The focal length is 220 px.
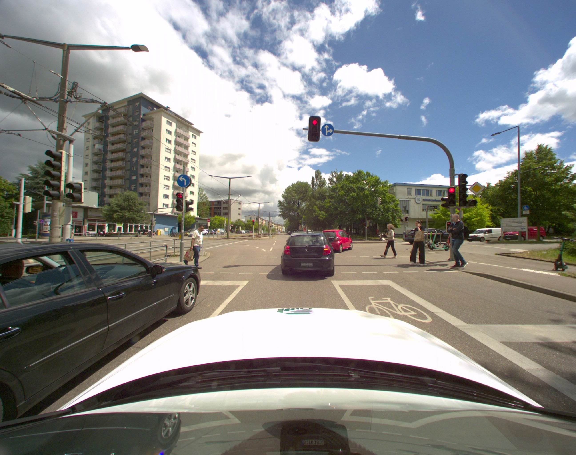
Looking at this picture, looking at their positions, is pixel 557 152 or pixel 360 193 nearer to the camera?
pixel 557 152

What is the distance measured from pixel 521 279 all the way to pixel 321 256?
5118 millimetres

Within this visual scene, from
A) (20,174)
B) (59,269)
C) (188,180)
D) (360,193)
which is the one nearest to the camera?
(59,269)

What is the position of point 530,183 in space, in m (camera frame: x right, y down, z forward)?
(20.82, -3.72, 18.86)

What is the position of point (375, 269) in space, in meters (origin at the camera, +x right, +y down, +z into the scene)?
(2.99, 1.53, 7.67)

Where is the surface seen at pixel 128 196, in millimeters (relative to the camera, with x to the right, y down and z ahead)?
(-32418, -5876, 42745)

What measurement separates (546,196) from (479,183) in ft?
52.4

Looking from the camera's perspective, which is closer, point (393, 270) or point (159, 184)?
point (393, 270)

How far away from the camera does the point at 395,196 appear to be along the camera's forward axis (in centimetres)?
4224

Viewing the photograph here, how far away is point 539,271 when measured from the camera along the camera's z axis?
7.33m

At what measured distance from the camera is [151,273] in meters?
3.09

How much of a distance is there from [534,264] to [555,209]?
14.0 metres

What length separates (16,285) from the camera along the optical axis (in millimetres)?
1684

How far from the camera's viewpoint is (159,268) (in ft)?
10.4

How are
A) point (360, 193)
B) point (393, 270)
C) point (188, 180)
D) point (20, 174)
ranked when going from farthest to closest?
point (20, 174) > point (360, 193) > point (188, 180) > point (393, 270)

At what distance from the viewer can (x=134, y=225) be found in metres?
53.2

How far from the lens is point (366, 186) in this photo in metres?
37.6

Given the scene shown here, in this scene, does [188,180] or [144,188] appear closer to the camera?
[188,180]

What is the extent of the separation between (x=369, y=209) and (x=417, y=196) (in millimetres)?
14908

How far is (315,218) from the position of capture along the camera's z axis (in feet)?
159

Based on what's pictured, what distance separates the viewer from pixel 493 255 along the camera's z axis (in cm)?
1200

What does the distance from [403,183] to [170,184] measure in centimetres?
6324

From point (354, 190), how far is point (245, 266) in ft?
108
